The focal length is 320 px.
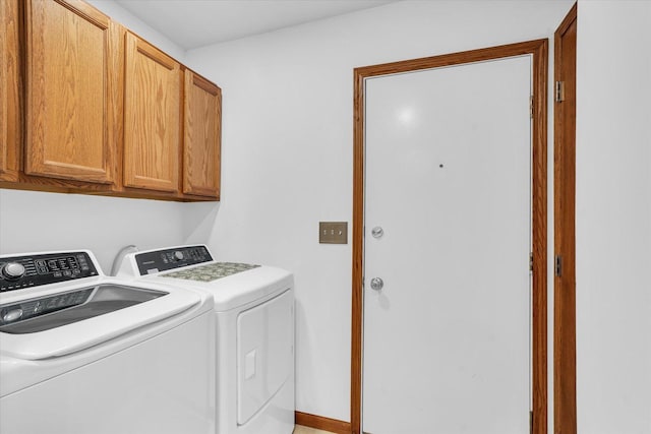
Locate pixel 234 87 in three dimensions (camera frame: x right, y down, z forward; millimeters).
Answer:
(-630, -895, 2225)

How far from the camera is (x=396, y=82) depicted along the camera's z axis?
6.01 ft

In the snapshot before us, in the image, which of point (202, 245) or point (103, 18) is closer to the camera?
point (103, 18)

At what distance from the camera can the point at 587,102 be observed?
92 centimetres

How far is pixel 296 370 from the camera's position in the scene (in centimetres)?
203

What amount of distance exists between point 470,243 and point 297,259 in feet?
3.33

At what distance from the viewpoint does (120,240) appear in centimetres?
193

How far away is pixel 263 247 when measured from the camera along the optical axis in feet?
7.01

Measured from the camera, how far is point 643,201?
25.1 inches

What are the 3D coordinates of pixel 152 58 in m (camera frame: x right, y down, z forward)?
(-0.90, -0.82, 1.67)

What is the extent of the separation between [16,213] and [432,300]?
6.76ft

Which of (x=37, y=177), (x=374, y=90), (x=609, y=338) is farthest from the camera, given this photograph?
(x=374, y=90)

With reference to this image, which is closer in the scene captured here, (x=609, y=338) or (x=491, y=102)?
(x=609, y=338)

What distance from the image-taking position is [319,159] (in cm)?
200

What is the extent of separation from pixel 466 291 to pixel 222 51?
7.29ft

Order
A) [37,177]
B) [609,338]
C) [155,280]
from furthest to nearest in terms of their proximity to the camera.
[155,280] > [37,177] > [609,338]

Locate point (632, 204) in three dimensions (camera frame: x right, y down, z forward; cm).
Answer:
(65, -3, 68)

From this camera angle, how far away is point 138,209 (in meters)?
2.05

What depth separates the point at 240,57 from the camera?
2.21m

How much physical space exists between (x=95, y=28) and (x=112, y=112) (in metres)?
0.35

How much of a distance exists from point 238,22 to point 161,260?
1546 millimetres

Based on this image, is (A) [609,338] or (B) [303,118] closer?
(A) [609,338]

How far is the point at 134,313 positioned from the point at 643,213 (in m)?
1.32
